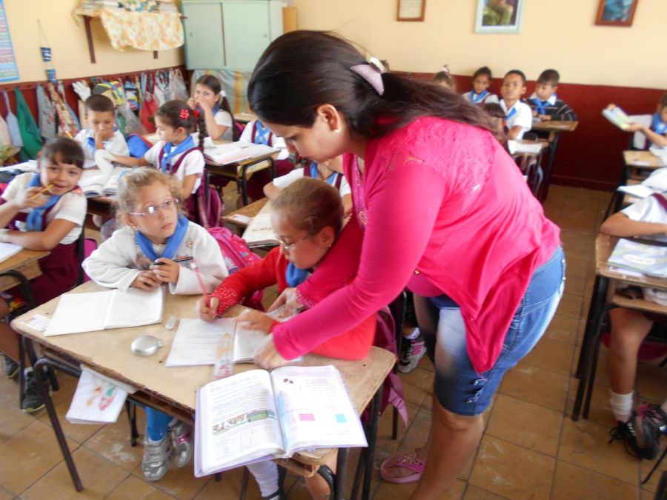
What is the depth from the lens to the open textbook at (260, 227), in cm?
210.0
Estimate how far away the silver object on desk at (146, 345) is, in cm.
115.2
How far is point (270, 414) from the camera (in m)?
0.92
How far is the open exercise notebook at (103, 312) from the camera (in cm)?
131.5
